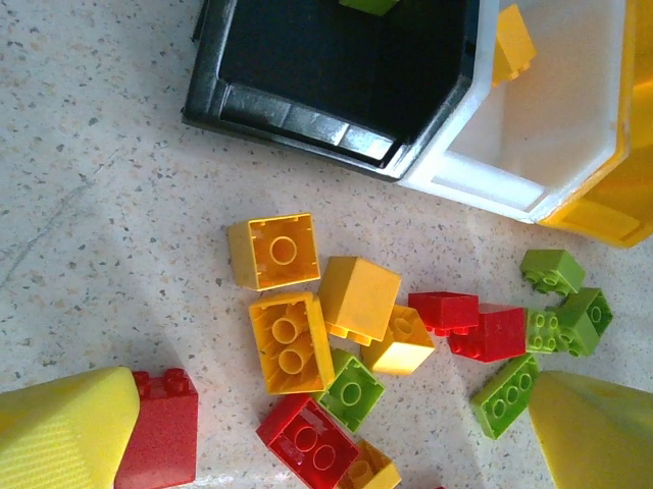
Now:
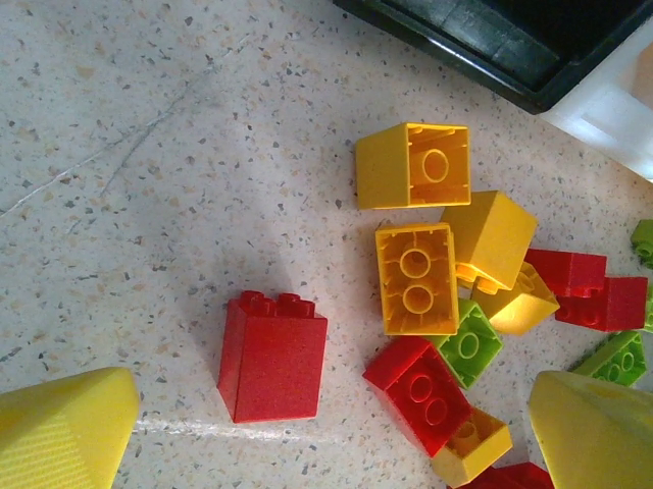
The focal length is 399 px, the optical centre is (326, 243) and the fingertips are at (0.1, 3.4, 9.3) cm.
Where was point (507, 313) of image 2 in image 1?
[387, 358]
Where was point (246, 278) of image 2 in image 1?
[135, 360]
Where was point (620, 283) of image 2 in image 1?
[495, 317]
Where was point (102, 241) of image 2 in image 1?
out of view
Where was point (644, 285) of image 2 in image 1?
[521, 315]
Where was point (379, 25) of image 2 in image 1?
[230, 133]
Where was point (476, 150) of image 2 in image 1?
[351, 214]
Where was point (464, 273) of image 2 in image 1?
[335, 331]
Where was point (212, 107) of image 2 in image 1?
[89, 217]
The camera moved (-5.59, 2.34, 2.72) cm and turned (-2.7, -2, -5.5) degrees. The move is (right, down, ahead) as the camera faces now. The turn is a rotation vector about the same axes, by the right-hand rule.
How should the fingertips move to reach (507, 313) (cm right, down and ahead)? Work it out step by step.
Match in image 1: (387, 358)
Lens distortion: small
Without the rotation = (387, 358) rotated by (2.7, 2, 5.5) degrees = (390, 344)
Shift in x = 390 - 507 = -117 px
Pixels from centre = 390 - 326 = 64 px
Depth = (focal length * move right - pixels from centre * move ahead) / shift = (399 * (-5.59) - 64 * 2.72) / (-117) = (-2230.41 - 174.08) / (-117) = -2404.49 / (-117) = 20.6 cm
Right of the camera = (x - centre x) * depth / focal length = (507 - 326) * 20.6 / 399 = 9.3 cm
Down from the camera = (y - centre y) * depth / focal length = (313 - 243) * 20.6 / 399 = 3.6 cm
Offset = (right, down, depth) - fingertips = (9.3, 3.6, 20.6) - (0.1, 3.4, 9.3) = (9.2, 0.2, 11.3) cm
Would closing now pinch that exact spot? no
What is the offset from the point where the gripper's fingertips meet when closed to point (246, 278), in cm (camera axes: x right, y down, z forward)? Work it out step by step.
Match in image 1: (135, 360)
Lens distortion: small
Without the rotation = (135, 360) rotated by (2.7, 2, 5.5) degrees = (145, 321)
Shift in x = 145 - 246 = -101 px
Pixels from centre = 145 - 326 = -181 px
Depth = (focal length * move right - pixels from centre * move ahead) / shift = (399 * (-5.59) - (-181) * 2.72) / (-101) = (-2230.41 - (-492.32)) / (-101) = -1738.09 / (-101) = 17.2 cm
Right of the camera = (x - centre x) * depth / focal length = (246 - 326) * 17.2 / 399 = -3.4 cm
Down from the camera = (y - centre y) * depth / focal length = (278 - 243) * 17.2 / 399 = 1.5 cm
Offset = (right, down, depth) - fingertips = (-3.4, 1.5, 17.2) - (0.1, 3.4, 9.3) = (-3.5, -1.9, 7.9) cm
Would closing now pinch that exact spot? no
